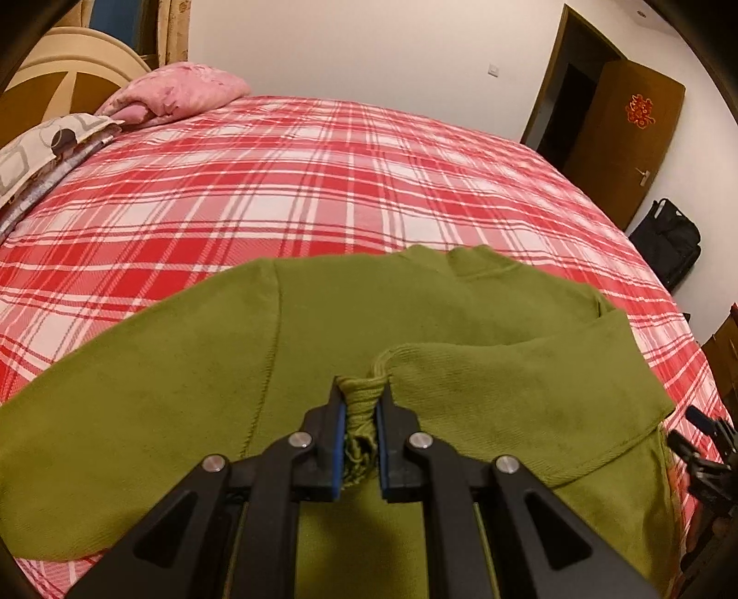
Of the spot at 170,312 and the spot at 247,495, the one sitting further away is the spot at 170,312.
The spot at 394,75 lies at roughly 1001 mm from the camera.
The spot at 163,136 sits 379 mm from the camera.
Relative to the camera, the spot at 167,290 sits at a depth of 170 mm.
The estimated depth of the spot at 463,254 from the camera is 250 mm.
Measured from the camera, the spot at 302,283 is 185 mm away.
